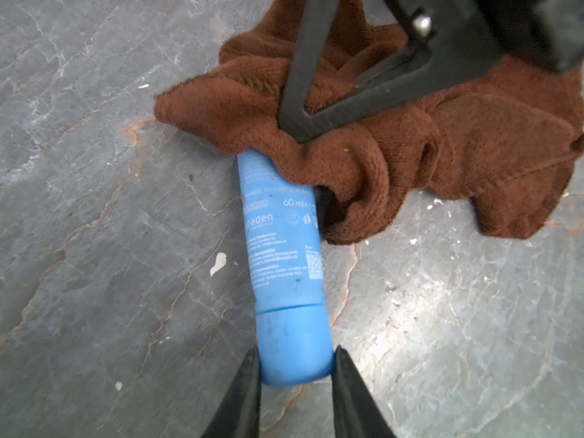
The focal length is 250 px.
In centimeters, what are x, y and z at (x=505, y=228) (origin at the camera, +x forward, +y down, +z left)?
(13.6, 0.5, -12.0)

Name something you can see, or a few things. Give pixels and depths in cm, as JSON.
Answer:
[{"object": "blue tube", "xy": [281, 234], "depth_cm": 9.6}]

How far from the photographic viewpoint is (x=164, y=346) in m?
0.115

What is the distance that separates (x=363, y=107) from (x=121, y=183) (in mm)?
125

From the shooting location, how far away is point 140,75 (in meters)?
0.144

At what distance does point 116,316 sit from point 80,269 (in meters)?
0.028

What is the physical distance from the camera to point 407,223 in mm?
136

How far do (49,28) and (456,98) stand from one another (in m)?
0.236

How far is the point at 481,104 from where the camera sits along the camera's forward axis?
129mm

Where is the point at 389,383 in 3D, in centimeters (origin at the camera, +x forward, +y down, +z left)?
(11.8, 7.5, -4.7)

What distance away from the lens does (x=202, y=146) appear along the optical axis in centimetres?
13.7

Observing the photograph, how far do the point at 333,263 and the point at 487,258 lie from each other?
88 mm

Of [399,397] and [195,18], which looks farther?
[195,18]

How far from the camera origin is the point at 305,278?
9.1 cm

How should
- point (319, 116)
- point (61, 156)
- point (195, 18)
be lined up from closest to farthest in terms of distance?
point (319, 116)
point (61, 156)
point (195, 18)

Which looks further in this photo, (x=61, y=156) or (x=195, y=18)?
(x=195, y=18)

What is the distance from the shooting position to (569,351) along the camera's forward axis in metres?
0.127

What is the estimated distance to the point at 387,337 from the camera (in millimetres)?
123
